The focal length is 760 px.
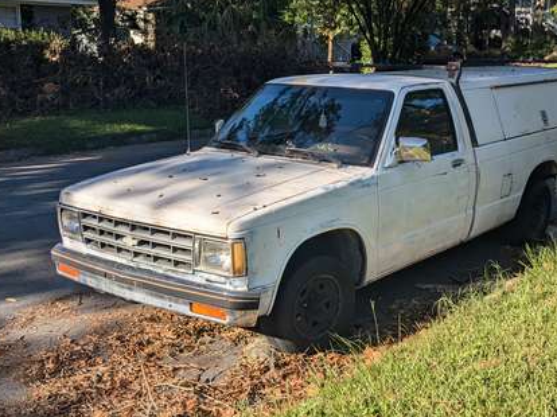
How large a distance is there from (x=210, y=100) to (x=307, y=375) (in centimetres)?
1454

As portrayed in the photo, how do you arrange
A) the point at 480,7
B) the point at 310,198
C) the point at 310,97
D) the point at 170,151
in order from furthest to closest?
the point at 480,7 > the point at 170,151 > the point at 310,97 > the point at 310,198

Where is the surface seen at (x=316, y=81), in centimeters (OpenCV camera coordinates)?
(31, -101, 603)

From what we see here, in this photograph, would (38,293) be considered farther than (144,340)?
Yes

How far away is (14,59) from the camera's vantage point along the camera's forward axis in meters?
18.6

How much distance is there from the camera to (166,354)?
509 cm

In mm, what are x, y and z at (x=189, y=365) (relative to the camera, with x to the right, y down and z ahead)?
(-570, 1005, 4940)

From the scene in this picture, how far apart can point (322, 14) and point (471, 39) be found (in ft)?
46.1

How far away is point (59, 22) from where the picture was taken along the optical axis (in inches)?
1206

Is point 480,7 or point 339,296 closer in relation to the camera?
point 339,296

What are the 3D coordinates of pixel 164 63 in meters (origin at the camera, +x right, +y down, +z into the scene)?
(-2.97, -3.80, 20.23)

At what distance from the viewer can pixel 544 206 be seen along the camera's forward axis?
7390mm

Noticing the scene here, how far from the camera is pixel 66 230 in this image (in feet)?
17.4

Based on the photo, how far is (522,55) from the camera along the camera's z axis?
3541 centimetres

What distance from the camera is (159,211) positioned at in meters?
4.59

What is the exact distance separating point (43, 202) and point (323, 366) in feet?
19.1

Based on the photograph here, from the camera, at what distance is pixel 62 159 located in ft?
42.9

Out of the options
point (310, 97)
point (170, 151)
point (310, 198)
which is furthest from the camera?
point (170, 151)

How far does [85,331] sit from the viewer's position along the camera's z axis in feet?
18.1

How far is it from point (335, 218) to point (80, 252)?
174 centimetres

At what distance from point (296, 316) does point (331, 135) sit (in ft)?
4.87

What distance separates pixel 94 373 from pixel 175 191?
1225mm

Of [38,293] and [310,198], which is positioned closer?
[310,198]
